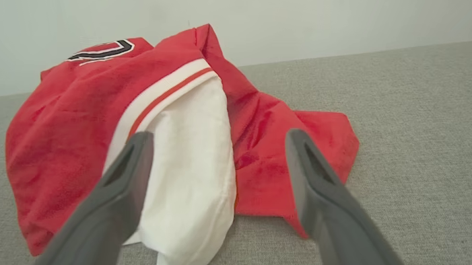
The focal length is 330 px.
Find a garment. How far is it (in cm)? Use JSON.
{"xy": [130, 87], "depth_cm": 21.2}
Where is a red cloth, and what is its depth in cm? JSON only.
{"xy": [61, 140], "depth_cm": 20.2}
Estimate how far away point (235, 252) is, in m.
0.206
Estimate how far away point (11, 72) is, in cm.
70.9
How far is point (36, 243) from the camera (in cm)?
21.1
